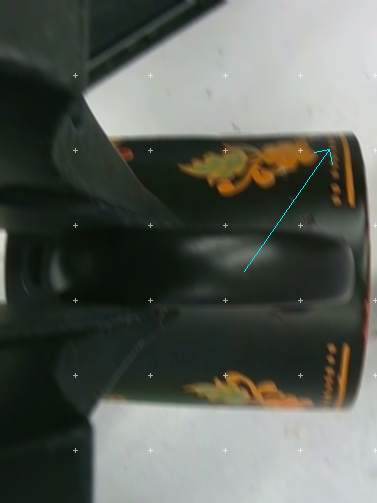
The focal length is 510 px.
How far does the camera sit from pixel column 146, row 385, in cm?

16.9 centimeters.

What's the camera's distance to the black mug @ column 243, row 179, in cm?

15.7 centimeters.

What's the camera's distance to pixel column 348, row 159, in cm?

15.7 centimeters.

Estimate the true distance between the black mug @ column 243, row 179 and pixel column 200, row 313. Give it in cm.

4.3 centimeters.

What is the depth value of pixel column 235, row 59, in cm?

51.0 centimeters.

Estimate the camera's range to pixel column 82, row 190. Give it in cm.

8.1 centimeters.

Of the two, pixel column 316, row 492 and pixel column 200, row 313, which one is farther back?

Pixel column 316, row 492.

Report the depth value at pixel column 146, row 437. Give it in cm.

41.1 centimeters.

